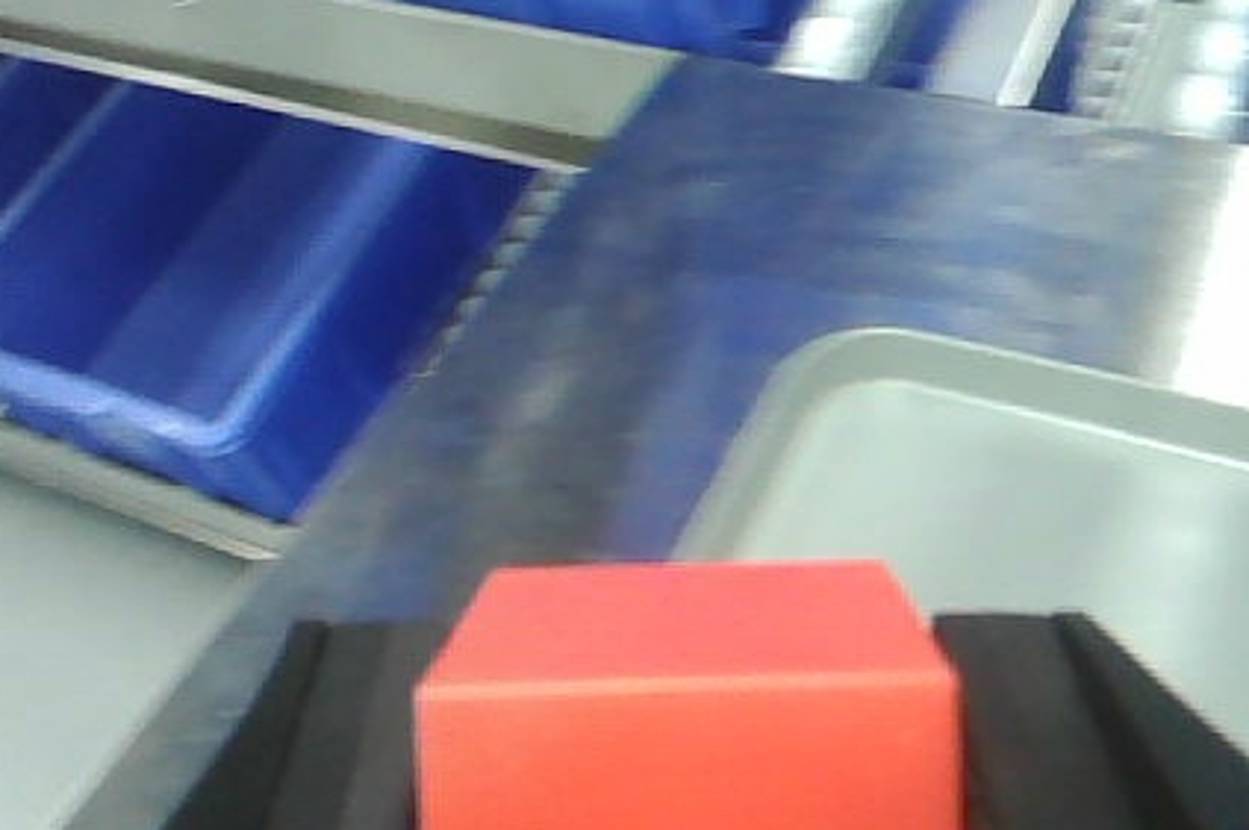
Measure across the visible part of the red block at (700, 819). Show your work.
True size ≈ 3.5 cm
Opposite edges: (416, 819), (964, 819)
Size in pixels = 964 - 416 = 548 px
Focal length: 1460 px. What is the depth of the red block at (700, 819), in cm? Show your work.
Depth = focal length * true size / size in pixels = 1460 * 3.5 / 548 = 9.3 cm
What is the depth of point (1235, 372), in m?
0.42
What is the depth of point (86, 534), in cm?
147.9
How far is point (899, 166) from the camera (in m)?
0.51
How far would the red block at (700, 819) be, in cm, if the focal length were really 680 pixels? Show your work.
Depth = focal length * true size / size in pixels = 680 * 3.5 / 548 = 4.3 cm
